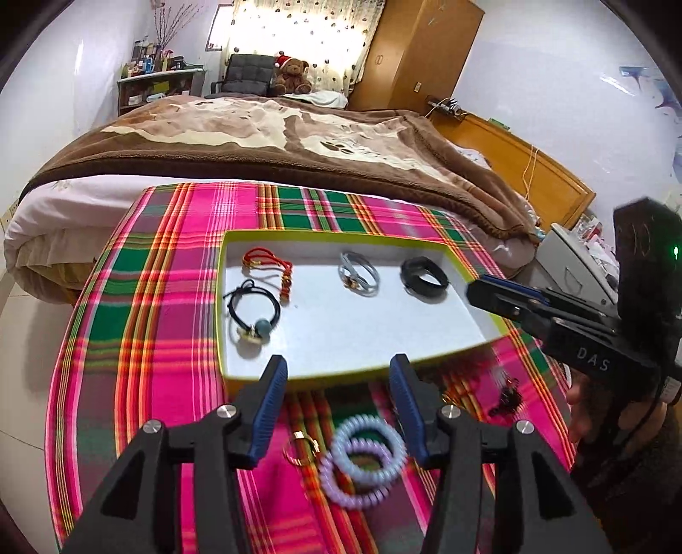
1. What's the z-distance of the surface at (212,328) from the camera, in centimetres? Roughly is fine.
19cm
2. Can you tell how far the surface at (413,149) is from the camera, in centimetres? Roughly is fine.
125cm
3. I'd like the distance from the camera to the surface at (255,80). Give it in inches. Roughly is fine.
65in
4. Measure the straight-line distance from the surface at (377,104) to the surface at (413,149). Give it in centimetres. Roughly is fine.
85cm
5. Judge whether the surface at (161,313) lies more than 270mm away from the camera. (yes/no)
no
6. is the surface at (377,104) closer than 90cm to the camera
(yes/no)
no
